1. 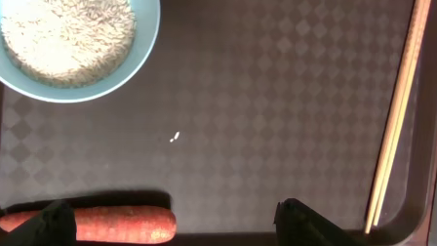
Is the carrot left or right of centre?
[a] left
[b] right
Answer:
a
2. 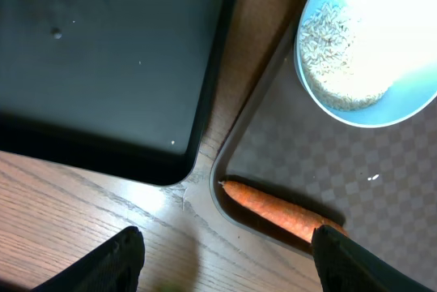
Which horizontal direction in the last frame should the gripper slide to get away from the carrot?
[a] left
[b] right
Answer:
a
